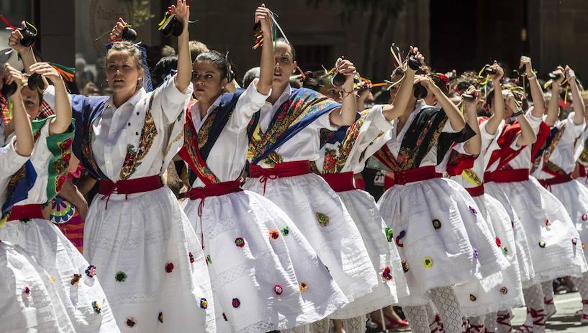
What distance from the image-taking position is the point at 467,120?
14.9 m

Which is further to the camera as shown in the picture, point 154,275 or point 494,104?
point 494,104

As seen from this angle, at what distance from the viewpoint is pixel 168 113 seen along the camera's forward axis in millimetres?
11580

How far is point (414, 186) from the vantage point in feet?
47.5

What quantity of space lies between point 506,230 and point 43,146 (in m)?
5.84

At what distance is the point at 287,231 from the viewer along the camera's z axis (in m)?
12.5

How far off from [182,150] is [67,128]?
2.04 metres

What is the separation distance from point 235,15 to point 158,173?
1956 centimetres

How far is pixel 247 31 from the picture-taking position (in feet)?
103

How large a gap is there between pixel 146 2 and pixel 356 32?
14541 mm

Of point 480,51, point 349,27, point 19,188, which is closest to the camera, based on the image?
point 19,188

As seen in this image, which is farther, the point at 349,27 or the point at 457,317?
the point at 349,27

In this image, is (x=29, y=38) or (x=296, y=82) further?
(x=296, y=82)

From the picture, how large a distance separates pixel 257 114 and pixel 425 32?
2052 centimetres

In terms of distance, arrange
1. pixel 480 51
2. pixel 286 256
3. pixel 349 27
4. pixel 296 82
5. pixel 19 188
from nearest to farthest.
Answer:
1. pixel 19 188
2. pixel 286 256
3. pixel 296 82
4. pixel 349 27
5. pixel 480 51

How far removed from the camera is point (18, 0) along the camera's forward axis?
18.6 m

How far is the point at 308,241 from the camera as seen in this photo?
13200mm

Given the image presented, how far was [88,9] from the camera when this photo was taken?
56.3 feet

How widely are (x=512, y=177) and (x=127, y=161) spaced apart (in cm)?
625

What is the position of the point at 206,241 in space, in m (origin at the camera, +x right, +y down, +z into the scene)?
(-0.49, 0.42, 12.22)

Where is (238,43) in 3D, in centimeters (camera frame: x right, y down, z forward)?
(-79, -176, 3121)

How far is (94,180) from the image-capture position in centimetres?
1366

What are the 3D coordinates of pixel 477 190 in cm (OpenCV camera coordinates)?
(131, 18, 1571)
